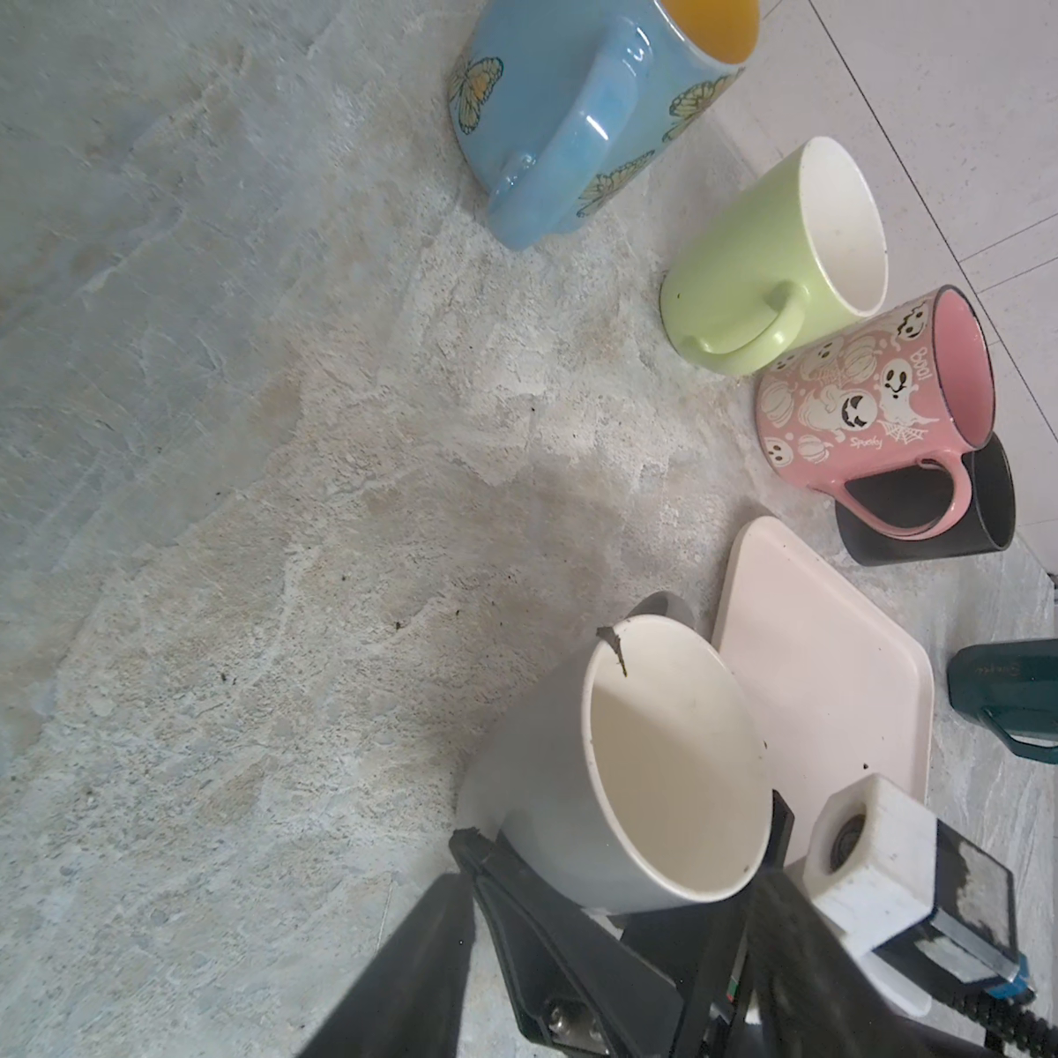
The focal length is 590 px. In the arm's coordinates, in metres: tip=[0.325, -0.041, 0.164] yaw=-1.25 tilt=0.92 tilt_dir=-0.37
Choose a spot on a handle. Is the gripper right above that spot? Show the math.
Handle: at (545, 182)
Going straight down, the gripper lands at: (323, 785)
Gap right in the image ≈ 0.035 m
Gap up in the image ≈ 0.196 m
Image right, in the arm's axes = (cos(yaw), sin(yaw)) = (cos(-1.25), sin(-1.25)) = (0.315, -0.949)
Image up, in the arm's axes = (-sin(yaw), cos(yaw)) = (0.949, 0.315)
Move = gap right * image right + gap up * image up = 0.035 * (0.315, -0.949) + 0.196 * (0.949, 0.315) = (0.197, 0.029) m
Target = tip + move = (0.325, -0.041) + (0.197, 0.029) = (0.522, -0.012) m
Length of the move = sqrt(0.197^2 + 0.029^2) = 0.199 m
Lined up (within 0.02 m)? 0.199 >= 0.02, so no
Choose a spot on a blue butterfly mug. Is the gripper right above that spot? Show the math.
Blue butterfly mug: at (580, 82)
Going straight down, the gripper lands at: (323, 785)
Gap right in the image ≈ 0.043 m
Gap up in the image ≈ 0.235 m
Image right, in the arm's axes = (cos(yaw), sin(yaw)) = (cos(-1.25), sin(-1.25)) = (0.315, -0.949)
Image up, in the arm's axes = (-sin(yaw), cos(yaw)) = (0.949, 0.315)
Move = gap right * image right + gap up * image up = 0.043 * (0.315, -0.949) + 0.235 * (0.949, 0.315) = (0.237, 0.033) m
Target = tip + move = (0.325, -0.041) + (0.237, 0.033) = (0.562, -0.008) m
Length of the move = sqrt(0.237^2 + 0.033^2) = 0.239 m
Lined up (within 0.02 m)? 0.239 >= 0.02, so no
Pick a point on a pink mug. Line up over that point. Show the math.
Pink mug: at (874, 402)
Going straight down, the gripper lands at: (323, 785)
Gap right in the image ≈ 0.252 m
Gap up in the image ≈ 0.180 m
Image right, in the arm's axes = (cos(yaw), sin(yaw)) = (cos(-1.25), sin(-1.25)) = (0.315, -0.949)
Image up, in the arm's axes = (-sin(yaw), cos(yaw)) = (0.949, 0.315)
Move = gap right * image right + gap up * image up = 0.252 * (0.315, -0.949) + 0.180 * (0.949, 0.315) = (0.250, -0.182) m
Target = tip + move = (0.325, -0.041) + (0.250, -0.182) = (0.575, -0.223) m
Length of the move = sqrt(0.250^2 + (-0.182)^2) = 0.309 m
Lined up before the move (within 0.02 m)? 0.309 >= 0.02, so no
